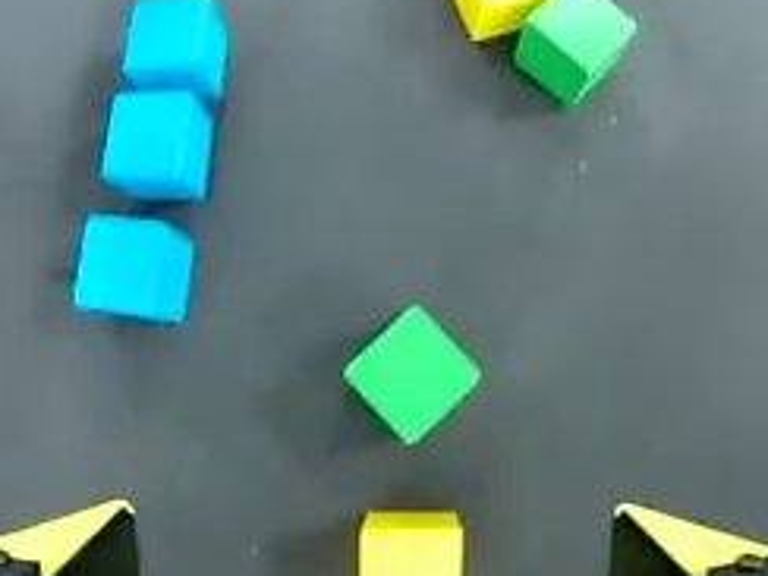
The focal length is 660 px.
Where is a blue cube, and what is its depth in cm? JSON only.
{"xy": [133, 272], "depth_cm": 20.3}
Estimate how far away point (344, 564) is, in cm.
21.2
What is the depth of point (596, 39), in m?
0.210
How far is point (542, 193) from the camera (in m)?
0.232
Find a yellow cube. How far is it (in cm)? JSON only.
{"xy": [413, 549], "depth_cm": 18.4}
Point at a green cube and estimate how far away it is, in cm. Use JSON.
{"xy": [413, 369], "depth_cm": 19.4}
